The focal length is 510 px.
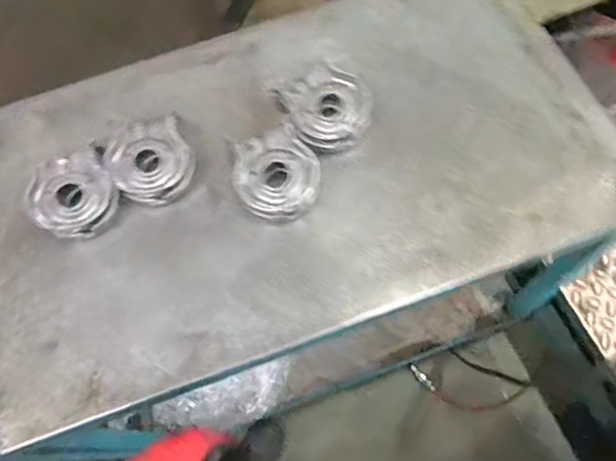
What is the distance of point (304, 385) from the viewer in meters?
1.164

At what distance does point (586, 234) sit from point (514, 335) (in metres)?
0.834

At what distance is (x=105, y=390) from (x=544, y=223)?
57.1 centimetres

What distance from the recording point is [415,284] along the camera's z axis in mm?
634

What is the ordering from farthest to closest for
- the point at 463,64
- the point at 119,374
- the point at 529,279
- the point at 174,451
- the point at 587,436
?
the point at 587,436
the point at 529,279
the point at 463,64
the point at 119,374
the point at 174,451

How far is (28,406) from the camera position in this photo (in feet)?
2.024

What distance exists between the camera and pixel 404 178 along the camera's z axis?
0.686 meters

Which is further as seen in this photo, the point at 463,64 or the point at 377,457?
the point at 377,457

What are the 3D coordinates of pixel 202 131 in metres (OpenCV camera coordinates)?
(-0.155, -0.146, 0.741)

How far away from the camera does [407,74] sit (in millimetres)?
726

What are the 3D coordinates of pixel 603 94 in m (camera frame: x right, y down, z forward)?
(0.726, -0.336, 1.233)

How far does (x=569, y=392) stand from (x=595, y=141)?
0.857 m

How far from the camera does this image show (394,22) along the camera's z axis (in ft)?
2.525

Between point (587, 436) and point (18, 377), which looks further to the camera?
point (587, 436)

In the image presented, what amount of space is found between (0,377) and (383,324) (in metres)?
0.774

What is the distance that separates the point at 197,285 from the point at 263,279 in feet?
0.285

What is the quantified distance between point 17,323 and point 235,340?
285 mm

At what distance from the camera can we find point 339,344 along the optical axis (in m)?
1.150

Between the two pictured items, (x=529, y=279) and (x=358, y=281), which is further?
(x=529, y=279)

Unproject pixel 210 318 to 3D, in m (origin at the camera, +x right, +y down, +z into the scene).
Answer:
(-0.121, 0.108, 0.634)

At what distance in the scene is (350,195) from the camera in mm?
678

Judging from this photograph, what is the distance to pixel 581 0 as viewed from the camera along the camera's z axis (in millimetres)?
1126

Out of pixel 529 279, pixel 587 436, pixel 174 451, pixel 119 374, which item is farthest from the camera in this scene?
pixel 587 436
